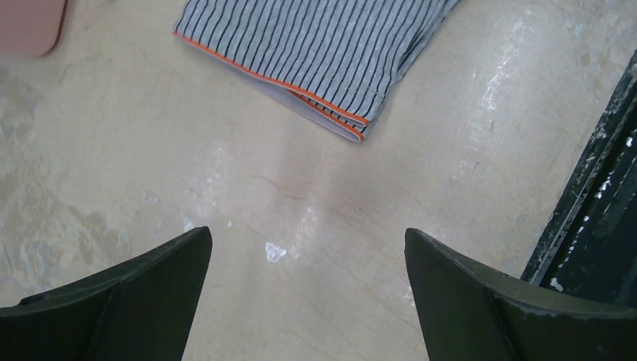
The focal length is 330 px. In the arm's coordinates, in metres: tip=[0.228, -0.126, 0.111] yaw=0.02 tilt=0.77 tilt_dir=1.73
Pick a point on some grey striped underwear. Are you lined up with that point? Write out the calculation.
Grey striped underwear: at (324, 52)
Where the gripper would land, going straight down: (330, 204)
Offset right in the image ≈ -0.005 m
Offset up in the image ≈ 0.111 m
Image right, in the arm's axes = (cos(yaw), sin(yaw)) = (cos(0.02), sin(0.02)) = (1.000, 0.020)
Image up, in the arm's axes = (-sin(yaw), cos(yaw)) = (-0.020, 1.000)
Move = offset right × image right + offset up × image up = -0.005 × (1.000, 0.020) + 0.111 × (-0.020, 1.000) = (-0.007, 0.111) m
Target = tip + move = (0.228, -0.126) + (-0.007, 0.111) = (0.221, -0.015) m
Distance to move = √((-0.007)² + 0.111²) = 0.111 m
Lined up (within 0.02 m)? 0.111 ≥ 0.02, so no
